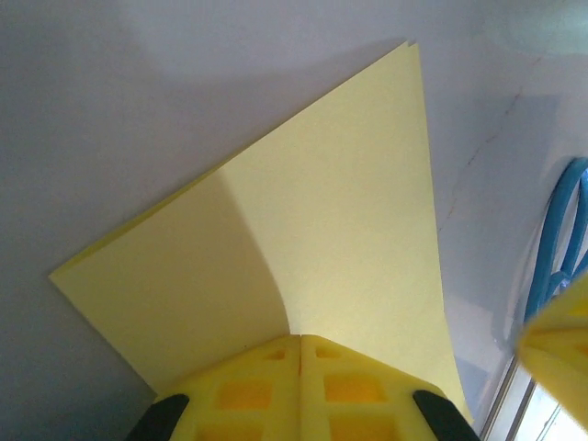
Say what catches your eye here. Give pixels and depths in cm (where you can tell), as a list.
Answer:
- yellow paper sheet [349,220]: 9.6 cm
- blue looped cable [562,234]

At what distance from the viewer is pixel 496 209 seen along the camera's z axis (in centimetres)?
16.9

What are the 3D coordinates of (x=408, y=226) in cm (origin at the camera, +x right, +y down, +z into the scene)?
(3.7, 0.2, 11.8)

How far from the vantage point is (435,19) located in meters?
0.10

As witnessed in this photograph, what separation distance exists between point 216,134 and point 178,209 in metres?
0.01

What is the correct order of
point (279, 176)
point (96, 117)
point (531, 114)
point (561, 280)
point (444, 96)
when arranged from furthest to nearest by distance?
point (561, 280) > point (531, 114) > point (444, 96) > point (279, 176) > point (96, 117)

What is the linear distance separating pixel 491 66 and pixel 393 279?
0.09 m

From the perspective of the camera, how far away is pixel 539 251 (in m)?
0.23

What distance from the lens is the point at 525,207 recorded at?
199 millimetres

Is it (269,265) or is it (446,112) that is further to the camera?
(446,112)

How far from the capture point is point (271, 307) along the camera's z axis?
8.5 cm

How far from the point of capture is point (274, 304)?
85mm

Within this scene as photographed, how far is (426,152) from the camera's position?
0.11 metres

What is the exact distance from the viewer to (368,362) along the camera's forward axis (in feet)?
0.24

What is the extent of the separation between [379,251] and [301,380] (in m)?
0.05

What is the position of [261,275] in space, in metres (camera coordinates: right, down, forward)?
(-0.007, 0.012, 0.080)

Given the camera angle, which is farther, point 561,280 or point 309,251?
point 561,280

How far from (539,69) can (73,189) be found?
0.630 ft
